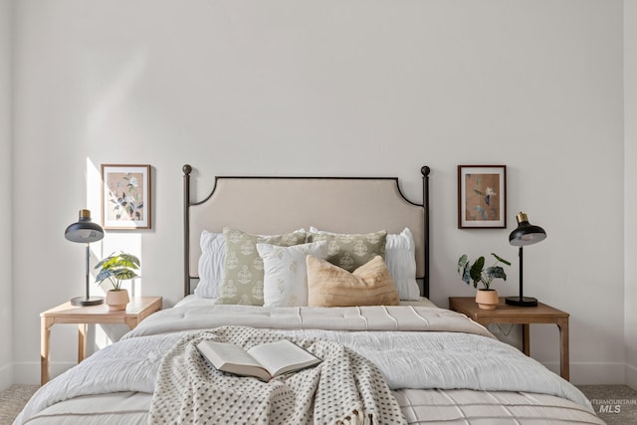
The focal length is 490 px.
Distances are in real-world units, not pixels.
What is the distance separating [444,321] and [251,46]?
2.19 meters

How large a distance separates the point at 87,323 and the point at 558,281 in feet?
10.1

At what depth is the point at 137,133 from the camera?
3.28 meters

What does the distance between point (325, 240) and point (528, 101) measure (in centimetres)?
171

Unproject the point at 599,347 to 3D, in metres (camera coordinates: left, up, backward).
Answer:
(-1.91, -0.92, -3.33)

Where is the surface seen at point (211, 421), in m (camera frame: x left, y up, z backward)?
(0.26, -0.50, -1.18)

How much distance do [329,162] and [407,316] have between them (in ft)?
4.53

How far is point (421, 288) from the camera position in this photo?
3.29 metres

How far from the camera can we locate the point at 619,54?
3.34 meters

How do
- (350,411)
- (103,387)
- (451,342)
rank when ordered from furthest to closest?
(451,342)
(103,387)
(350,411)

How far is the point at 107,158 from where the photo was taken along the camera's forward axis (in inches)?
129

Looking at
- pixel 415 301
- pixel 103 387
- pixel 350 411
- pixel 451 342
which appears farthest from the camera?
pixel 415 301

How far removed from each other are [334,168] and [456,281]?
1.12 metres

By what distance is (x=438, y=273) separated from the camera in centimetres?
331

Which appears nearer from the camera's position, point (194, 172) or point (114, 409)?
point (114, 409)

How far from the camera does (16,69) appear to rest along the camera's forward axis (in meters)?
3.26

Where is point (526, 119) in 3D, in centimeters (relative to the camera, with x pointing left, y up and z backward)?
(-140, 63, -333)

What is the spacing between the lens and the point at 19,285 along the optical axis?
326 cm

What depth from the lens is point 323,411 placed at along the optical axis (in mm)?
1223

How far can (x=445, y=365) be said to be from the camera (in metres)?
1.51

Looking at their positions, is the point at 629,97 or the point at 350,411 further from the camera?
the point at 629,97

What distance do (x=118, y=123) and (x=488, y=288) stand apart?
8.69 ft
